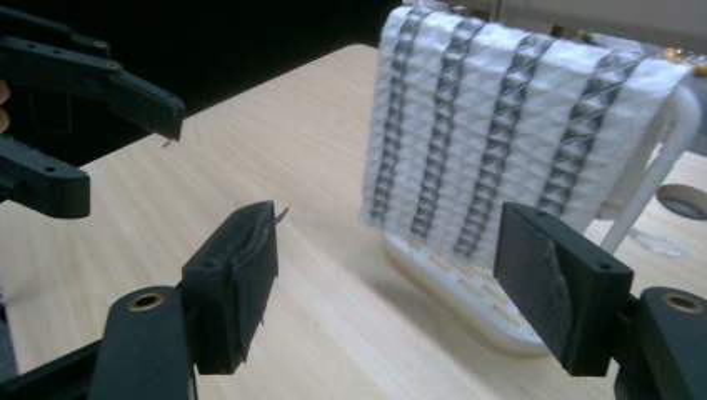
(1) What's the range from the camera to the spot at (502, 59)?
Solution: About 6.5 in from the camera.
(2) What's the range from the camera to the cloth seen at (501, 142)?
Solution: About 7.3 in from the camera.
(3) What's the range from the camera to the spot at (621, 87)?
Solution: About 5.4 in from the camera.
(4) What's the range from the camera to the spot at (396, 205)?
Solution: About 10.4 in from the camera.
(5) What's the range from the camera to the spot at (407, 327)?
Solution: About 10.9 in from the camera.
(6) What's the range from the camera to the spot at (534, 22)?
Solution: About 64.2 in from the camera.
